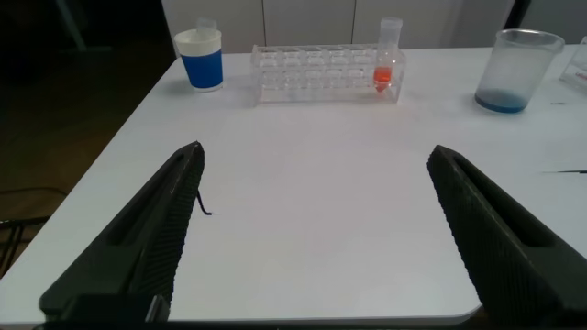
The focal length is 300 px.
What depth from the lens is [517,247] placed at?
7.2 centimetres

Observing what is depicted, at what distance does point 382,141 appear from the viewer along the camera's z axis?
1.341ft

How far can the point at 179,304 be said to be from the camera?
24.8cm

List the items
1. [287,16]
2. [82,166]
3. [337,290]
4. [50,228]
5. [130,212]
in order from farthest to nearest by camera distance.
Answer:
[82,166] > [287,16] > [50,228] > [337,290] > [130,212]

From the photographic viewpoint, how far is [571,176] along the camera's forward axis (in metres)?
0.348

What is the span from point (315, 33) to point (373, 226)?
4.053 ft

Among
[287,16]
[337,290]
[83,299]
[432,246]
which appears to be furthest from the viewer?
[287,16]

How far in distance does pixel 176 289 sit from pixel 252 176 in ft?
0.497

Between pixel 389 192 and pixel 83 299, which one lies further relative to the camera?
pixel 389 192

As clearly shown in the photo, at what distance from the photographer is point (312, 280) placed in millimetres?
261

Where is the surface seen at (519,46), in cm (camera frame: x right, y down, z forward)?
(31.2, -15.9, 39.5)

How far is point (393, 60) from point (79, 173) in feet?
5.681

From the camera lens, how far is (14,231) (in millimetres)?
995

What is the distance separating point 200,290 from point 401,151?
0.292 meters

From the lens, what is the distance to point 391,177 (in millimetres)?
355

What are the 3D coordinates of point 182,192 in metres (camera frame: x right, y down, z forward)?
(-0.035, 0.009, 0.098)

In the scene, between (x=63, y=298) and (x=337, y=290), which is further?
(x=337, y=290)

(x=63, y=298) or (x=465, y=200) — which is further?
(x=465, y=200)

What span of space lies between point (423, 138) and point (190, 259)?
33.5cm

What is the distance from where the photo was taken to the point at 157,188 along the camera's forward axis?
3.62 inches

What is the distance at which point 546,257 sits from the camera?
6.9cm

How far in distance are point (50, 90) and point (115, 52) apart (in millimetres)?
812

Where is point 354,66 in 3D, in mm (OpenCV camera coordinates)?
(104, -153, 464)
